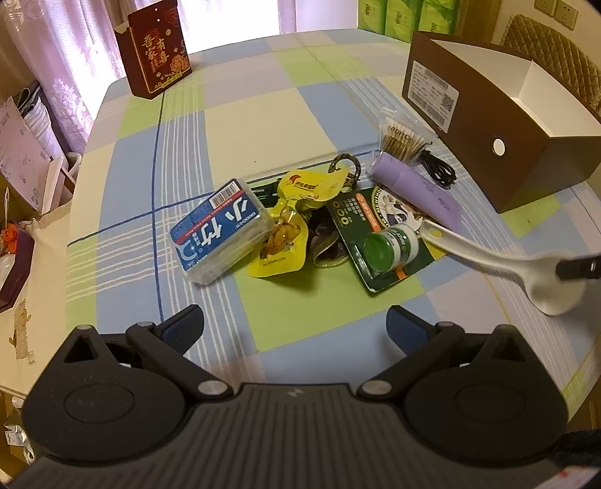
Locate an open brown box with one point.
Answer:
[500,147]

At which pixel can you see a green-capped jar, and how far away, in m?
[391,246], 0.184 m

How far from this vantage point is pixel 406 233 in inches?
7.70

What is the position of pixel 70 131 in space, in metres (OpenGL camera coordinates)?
(-1.224, 0.591, -1.068)

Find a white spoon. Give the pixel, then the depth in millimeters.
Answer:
[500,263], 224 millimeters

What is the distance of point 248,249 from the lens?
215 millimetres

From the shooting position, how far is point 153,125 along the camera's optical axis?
353mm

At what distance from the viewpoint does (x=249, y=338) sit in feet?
0.672

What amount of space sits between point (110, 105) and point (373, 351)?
0.572 metres

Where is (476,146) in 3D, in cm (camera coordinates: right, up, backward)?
(20.9, 10.8, -26.3)

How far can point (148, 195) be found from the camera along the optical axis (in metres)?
0.284

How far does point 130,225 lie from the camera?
0.265 m

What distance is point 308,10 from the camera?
1.052 meters

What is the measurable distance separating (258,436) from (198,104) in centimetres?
43.3

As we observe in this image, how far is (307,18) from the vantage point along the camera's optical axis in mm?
1093

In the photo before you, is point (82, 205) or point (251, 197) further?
point (82, 205)

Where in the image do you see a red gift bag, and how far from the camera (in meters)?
(158, 49), 0.338 meters

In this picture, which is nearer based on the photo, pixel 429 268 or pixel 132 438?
pixel 132 438

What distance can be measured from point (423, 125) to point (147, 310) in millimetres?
399

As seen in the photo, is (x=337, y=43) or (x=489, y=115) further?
(x=337, y=43)
